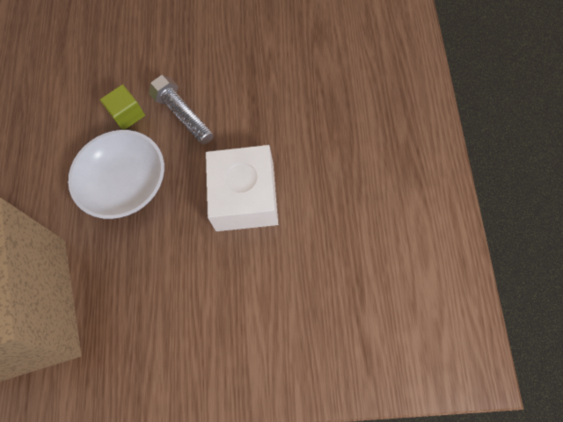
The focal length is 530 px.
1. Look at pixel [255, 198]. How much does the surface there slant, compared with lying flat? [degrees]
0°.
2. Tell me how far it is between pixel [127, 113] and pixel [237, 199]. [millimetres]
159 mm.
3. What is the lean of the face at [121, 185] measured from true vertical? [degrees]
90°.
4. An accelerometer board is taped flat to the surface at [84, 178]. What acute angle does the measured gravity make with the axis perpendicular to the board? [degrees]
46°.
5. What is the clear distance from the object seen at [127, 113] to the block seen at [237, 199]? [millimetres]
100 mm.
